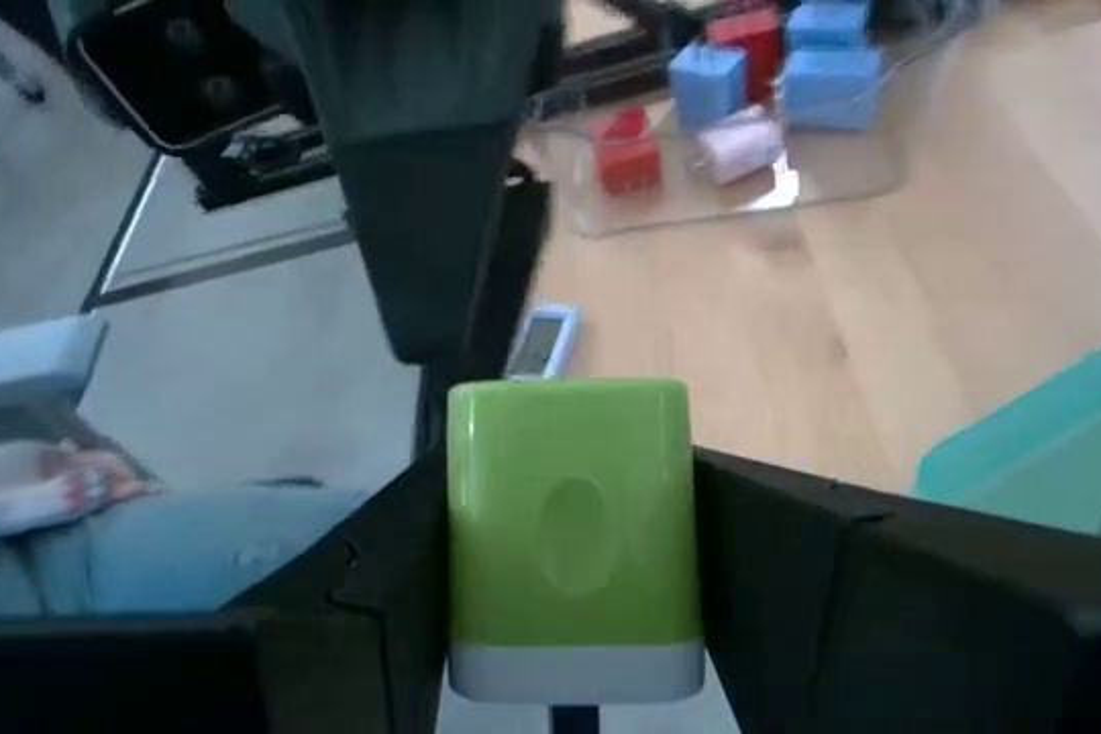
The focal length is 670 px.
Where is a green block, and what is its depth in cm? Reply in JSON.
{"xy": [571, 535], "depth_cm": 8.0}
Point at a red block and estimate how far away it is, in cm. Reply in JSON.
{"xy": [624, 151], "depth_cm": 47.9}
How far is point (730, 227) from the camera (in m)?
0.449
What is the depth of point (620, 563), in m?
0.079
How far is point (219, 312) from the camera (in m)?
1.926
